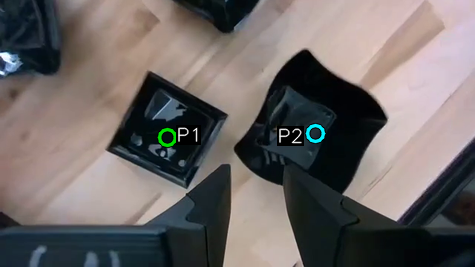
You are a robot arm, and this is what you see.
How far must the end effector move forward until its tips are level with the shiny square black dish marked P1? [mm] 71 millimetres from the fingertips.
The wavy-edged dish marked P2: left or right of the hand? Right.
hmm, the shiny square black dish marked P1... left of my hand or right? Pretty sure it's left.
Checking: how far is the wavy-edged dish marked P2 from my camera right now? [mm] Approximately 182 millimetres.
